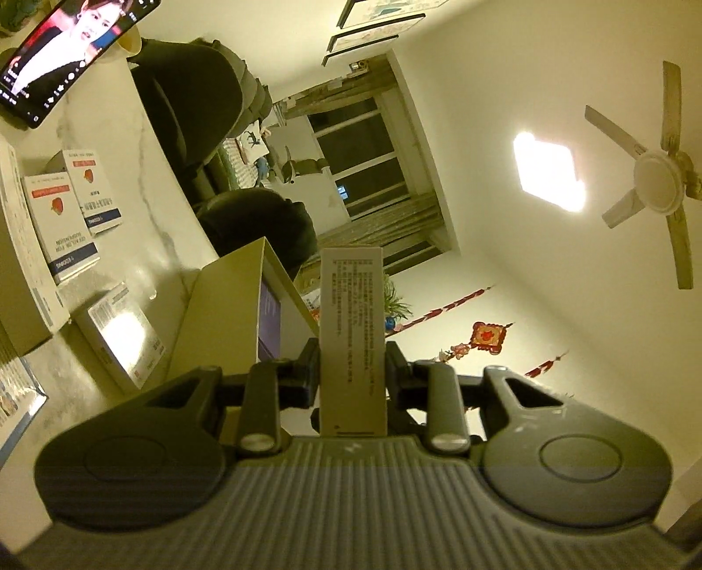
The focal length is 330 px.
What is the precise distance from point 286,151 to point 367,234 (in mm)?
1761

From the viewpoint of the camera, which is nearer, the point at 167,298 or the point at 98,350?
the point at 98,350

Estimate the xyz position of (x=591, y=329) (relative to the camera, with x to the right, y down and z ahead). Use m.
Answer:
(2.153, 0.517, 2.338)

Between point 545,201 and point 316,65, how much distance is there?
2440mm

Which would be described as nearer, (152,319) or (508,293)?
(152,319)

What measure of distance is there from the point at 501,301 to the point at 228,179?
3.12 meters

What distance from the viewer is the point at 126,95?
1.121 feet

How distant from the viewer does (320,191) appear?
4.78 m

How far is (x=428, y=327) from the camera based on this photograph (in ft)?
11.31

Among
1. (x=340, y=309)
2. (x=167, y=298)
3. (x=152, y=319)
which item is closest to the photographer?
(x=340, y=309)

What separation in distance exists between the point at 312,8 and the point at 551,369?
10.219ft

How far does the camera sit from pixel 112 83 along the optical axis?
0.30m

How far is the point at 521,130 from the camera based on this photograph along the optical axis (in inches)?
88.39

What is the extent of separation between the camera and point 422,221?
5042 millimetres

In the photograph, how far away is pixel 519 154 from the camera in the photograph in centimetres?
229.0

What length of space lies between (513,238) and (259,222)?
2.95m

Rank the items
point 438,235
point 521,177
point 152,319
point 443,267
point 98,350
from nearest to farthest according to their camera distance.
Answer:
point 98,350 → point 152,319 → point 521,177 → point 443,267 → point 438,235

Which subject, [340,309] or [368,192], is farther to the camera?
[368,192]

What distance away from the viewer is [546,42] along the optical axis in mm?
1422

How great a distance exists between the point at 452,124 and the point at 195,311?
357.5 cm

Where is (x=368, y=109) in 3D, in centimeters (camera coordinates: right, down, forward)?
(23.4, -245.7, 450.2)

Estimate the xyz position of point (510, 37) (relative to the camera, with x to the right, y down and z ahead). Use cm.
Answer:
(114.0, -170.2, 170.1)

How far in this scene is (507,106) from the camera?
223.7 centimetres
